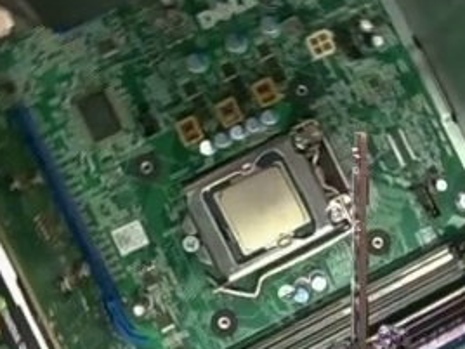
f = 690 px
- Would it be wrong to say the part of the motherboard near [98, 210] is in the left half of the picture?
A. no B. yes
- A. no
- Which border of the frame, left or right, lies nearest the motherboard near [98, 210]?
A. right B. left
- B. left
